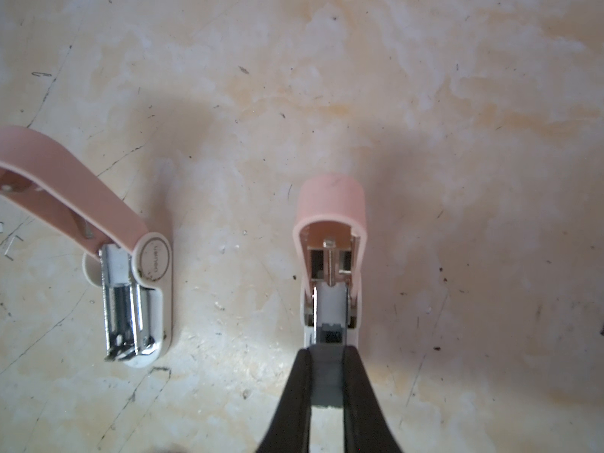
Query: Please tell me the depth of the spot at (433, 202) as seen from the camera. Answer in m.
Result: 0.129
Query: Which of the spot at (43, 284) and the spot at (106, 284) is at the greater distance from the camera?
Result: spot at (43, 284)
Query: Compute the depth of the spot at (466, 27) in camera coordinates. Answer in m.
Result: 0.128
Query: how far away is the spot at (393, 372) from the camera in this shot
Answer in m.
Result: 0.130
Query: Depth of the spot at (171, 162) from the viewer? Answer in m.
Result: 0.151
